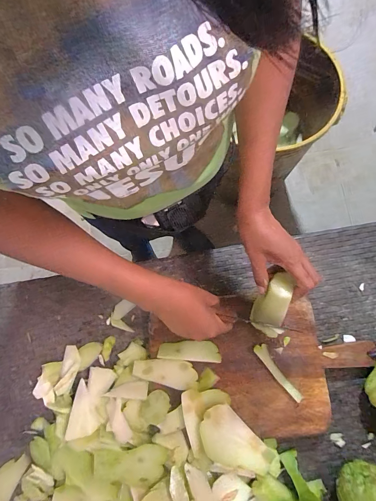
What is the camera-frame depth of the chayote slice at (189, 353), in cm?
48.7
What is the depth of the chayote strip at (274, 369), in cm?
48.1
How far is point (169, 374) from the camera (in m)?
0.477
